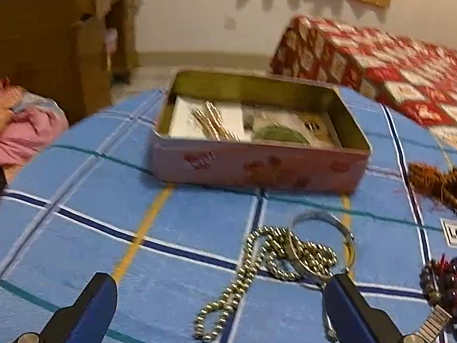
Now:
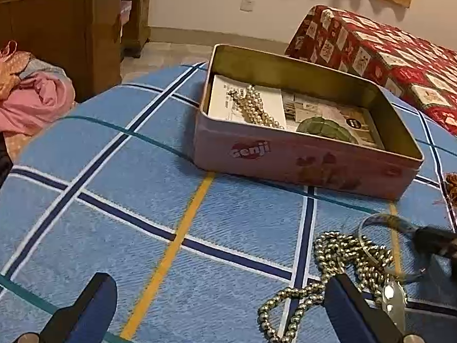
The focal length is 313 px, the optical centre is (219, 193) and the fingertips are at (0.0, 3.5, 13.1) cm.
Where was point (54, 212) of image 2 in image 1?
[38, 226]
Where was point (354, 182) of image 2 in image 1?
[304, 180]
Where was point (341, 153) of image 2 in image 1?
[285, 155]
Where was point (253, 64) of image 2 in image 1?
[212, 82]
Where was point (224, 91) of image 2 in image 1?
[187, 110]
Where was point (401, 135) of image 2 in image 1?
[353, 133]
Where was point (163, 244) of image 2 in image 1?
[125, 245]
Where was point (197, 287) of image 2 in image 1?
[152, 279]
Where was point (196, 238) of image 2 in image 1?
[154, 239]
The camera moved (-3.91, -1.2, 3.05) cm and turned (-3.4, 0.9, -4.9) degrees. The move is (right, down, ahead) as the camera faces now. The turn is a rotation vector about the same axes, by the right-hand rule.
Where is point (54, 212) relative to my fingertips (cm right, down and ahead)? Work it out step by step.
Match in image 1: (38, 226)
Lens distortion: too large to triangulate
Estimated depth ≈ 18.1 cm
Right of the camera ≈ -10.6 cm
Down from the camera ≈ 1.3 cm
Offset = (right, down, depth) - fingertips = (-10.6, 1.3, 18.1) - (0.0, 3.5, 13.1) = (-10.6, -2.2, 5.0) cm
Between the fingers? no
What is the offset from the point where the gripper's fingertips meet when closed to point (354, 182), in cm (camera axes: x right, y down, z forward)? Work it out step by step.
Match in image 1: (304, 180)
Lens distortion: too large to triangulate
Estimated depth ≈ 24.3 cm
Right of the camera ≈ 11.2 cm
Down from the camera ≈ -0.9 cm
Offset = (right, down, depth) - fingertips = (11.2, -0.9, 24.3) - (0.0, 3.5, 13.1) = (11.2, -4.4, 11.2) cm
Between the fingers? no
